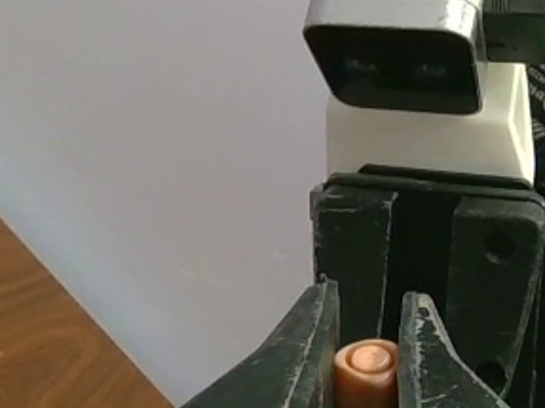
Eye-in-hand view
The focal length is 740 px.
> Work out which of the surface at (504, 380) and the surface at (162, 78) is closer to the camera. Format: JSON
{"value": "surface at (504, 380)"}
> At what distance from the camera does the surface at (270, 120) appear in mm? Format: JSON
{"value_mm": 799}
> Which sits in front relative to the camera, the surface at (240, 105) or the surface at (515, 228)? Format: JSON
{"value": "surface at (515, 228)"}
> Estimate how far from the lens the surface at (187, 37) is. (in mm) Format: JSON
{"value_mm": 813}
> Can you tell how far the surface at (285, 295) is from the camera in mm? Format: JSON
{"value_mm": 811}
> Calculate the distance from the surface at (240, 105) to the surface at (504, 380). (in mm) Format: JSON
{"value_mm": 657}
